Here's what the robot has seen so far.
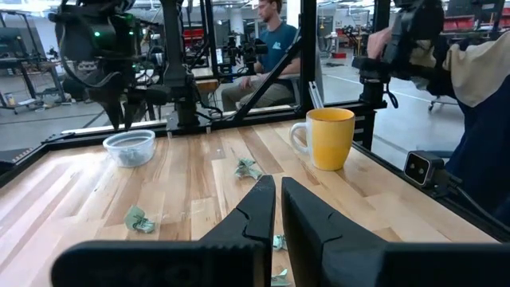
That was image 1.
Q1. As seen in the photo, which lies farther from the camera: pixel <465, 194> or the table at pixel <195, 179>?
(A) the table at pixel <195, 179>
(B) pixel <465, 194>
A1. A

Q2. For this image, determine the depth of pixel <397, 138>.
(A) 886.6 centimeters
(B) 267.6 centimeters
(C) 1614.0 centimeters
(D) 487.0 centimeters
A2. B

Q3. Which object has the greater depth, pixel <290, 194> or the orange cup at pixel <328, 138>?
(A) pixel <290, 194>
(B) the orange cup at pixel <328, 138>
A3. B

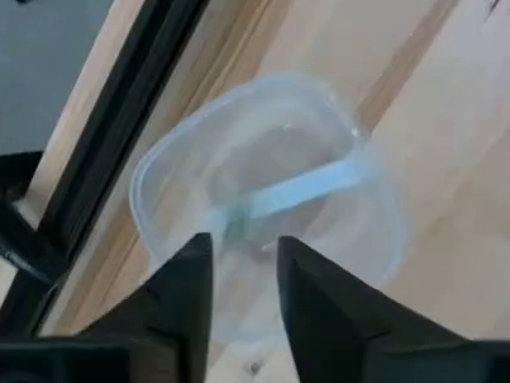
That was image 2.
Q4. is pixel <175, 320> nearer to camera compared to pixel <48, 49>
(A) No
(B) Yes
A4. B

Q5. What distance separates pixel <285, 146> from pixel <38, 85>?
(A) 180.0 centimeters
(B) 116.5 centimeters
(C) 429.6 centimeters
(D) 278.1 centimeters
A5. B

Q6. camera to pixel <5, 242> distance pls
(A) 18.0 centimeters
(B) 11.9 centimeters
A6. A

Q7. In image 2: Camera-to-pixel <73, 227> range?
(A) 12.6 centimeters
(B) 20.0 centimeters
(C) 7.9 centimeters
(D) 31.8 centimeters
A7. B

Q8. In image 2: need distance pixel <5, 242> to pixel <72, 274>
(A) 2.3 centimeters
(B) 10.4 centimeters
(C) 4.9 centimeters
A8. C

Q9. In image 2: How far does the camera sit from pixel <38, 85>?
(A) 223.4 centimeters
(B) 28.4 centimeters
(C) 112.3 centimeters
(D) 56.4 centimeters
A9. C

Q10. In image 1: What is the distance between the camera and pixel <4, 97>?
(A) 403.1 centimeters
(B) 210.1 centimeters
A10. A

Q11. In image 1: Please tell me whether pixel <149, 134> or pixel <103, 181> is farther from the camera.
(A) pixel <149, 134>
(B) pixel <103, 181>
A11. A

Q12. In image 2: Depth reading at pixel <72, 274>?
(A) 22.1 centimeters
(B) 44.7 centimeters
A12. A

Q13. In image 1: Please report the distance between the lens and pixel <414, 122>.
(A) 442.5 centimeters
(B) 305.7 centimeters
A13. B

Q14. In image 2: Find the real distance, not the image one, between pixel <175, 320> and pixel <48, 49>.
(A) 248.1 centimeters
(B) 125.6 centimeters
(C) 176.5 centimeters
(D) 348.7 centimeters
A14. B

